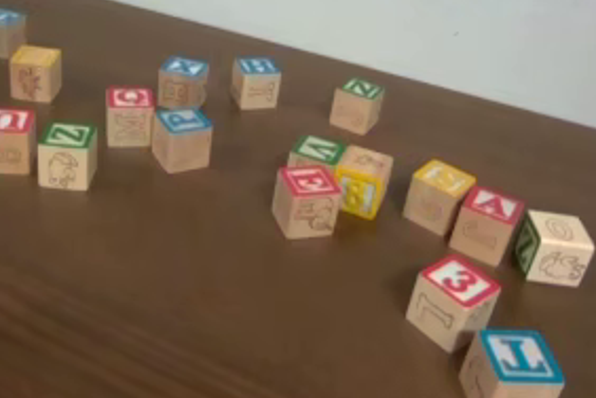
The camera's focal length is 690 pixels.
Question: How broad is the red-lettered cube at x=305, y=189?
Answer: Around 0.038 m across.

